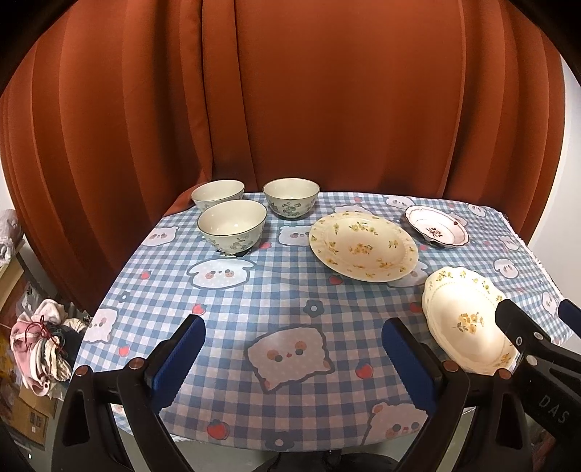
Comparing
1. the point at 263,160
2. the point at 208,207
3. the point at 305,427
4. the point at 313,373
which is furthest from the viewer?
the point at 263,160

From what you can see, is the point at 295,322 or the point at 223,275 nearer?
the point at 295,322

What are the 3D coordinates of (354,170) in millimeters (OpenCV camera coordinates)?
(176, -236, 585)

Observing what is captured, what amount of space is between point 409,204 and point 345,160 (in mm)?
238

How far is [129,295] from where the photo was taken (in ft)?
1.058

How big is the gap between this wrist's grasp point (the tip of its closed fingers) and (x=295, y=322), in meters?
0.180

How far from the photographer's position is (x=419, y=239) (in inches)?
18.06

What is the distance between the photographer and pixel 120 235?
1.963 ft

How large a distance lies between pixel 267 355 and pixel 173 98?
2.204 feet

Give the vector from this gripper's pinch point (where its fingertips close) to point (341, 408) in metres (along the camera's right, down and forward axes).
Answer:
(0.056, 0.140, 0.074)

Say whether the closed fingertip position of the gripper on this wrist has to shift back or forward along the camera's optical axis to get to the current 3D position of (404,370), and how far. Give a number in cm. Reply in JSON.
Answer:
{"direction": "back", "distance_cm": 5.1}

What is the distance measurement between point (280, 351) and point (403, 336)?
0.209 metres

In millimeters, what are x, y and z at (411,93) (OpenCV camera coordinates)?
(308, -418, 408)

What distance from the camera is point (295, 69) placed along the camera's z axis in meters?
0.393

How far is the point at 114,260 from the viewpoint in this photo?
64.5 centimetres

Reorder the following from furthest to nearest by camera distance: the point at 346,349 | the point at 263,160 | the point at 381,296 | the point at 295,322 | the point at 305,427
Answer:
the point at 263,160 > the point at 381,296 > the point at 295,322 > the point at 346,349 > the point at 305,427

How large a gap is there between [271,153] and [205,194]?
202mm

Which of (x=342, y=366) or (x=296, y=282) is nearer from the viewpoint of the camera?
(x=342, y=366)

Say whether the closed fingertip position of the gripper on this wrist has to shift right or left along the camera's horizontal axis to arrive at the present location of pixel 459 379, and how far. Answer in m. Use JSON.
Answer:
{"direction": "right", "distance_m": 0.061}

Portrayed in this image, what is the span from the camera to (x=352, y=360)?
0.254m

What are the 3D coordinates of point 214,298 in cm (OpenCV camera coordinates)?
(-12.2, 7.0, 33.0)

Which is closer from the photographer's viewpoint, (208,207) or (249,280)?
(249,280)

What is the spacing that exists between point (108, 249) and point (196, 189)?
0.481 m

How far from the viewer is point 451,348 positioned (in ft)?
0.706

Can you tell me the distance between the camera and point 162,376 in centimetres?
6.3

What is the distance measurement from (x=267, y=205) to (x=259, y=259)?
213 mm

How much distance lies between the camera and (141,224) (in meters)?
0.588
